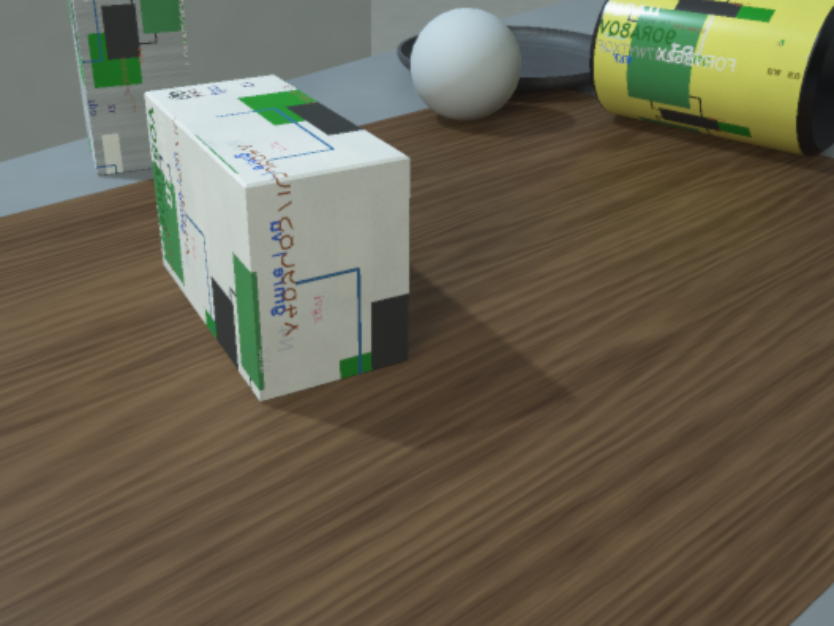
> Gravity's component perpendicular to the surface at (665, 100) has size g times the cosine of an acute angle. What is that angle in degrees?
64
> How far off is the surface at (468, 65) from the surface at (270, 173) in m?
0.239
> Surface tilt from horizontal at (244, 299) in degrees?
90
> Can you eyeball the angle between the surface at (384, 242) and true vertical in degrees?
0
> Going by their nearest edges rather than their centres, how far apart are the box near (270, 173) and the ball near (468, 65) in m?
0.146
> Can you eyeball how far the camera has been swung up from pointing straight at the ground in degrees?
61
